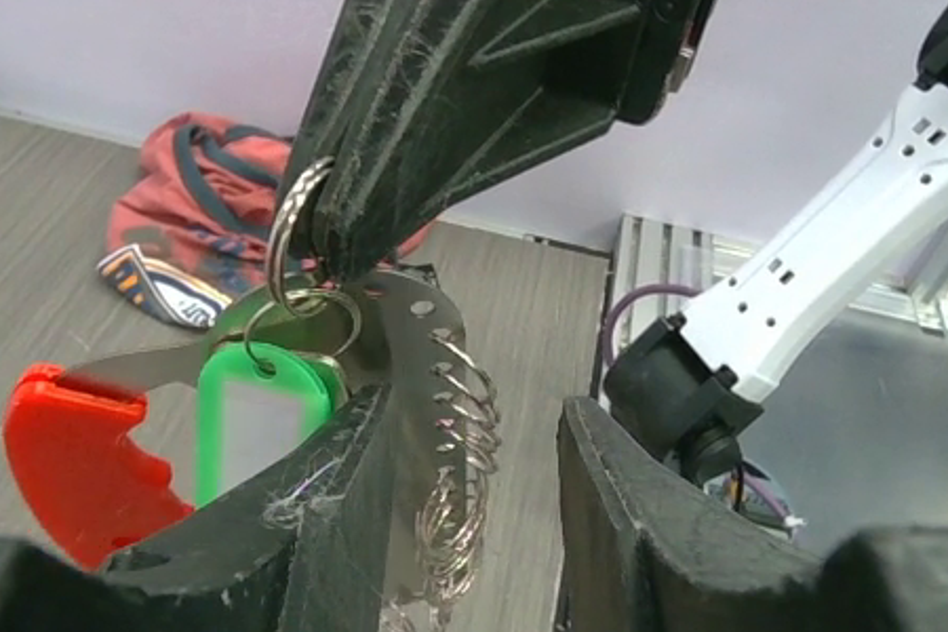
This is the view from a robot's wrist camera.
- required lateral move for the green key tag: Left.
